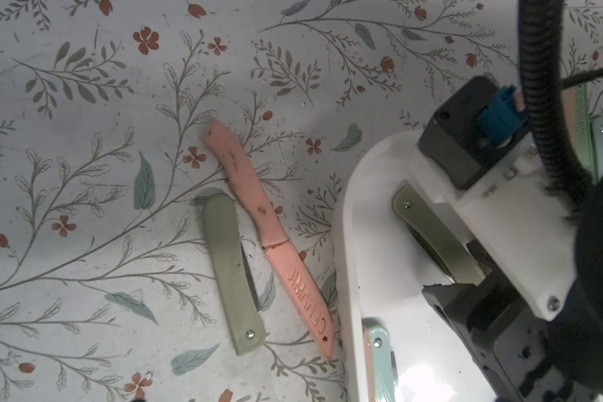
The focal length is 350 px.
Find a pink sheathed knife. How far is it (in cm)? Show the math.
Pixel: (221, 141)
Opposite edges: (211, 123), (333, 343)
Size in the image = √((333 − 211)² + (343 − 123)²) = 252 px
Actual size ≈ 16.4 cm
Depth = focal length × actual size / size in the image = 350 × 16.4 / 252 = 22.8 cm
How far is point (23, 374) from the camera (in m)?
0.203
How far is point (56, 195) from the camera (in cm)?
21.4
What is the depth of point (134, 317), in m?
0.219
